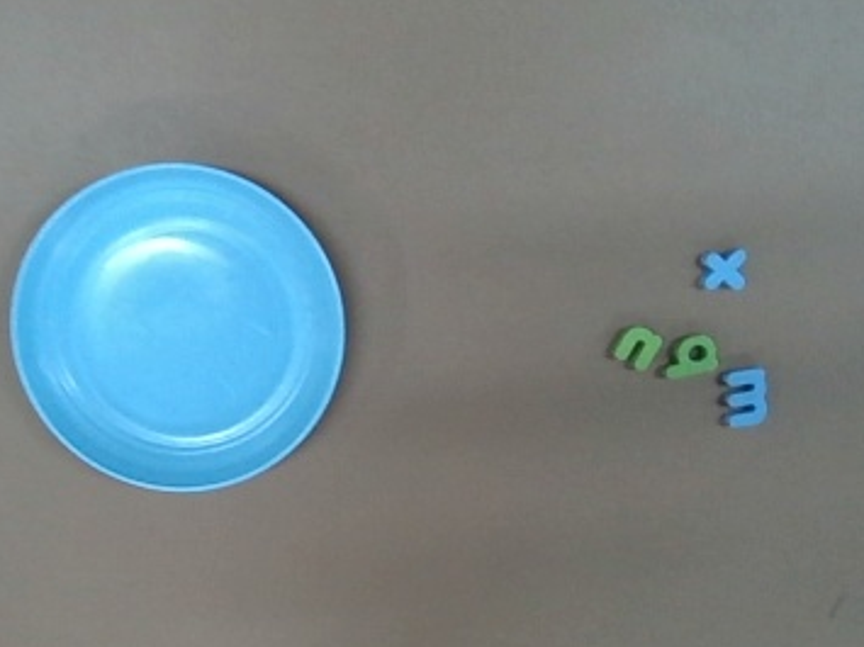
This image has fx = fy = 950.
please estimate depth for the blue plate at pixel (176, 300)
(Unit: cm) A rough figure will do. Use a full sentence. In this image, the depth of the blue plate at pixel (176, 300) is roughly 58 cm.
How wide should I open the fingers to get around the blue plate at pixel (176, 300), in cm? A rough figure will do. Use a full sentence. The physical width of the blue plate at pixel (176, 300) comes out to 20 cm.
